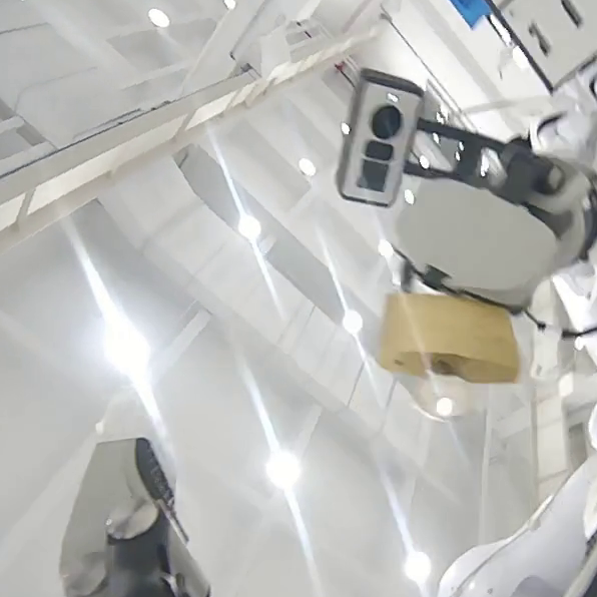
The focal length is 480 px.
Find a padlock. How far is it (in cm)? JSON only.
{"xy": [453, 339], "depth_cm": 15.4}
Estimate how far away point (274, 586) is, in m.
3.650
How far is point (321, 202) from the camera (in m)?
5.231
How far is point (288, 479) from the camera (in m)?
3.989
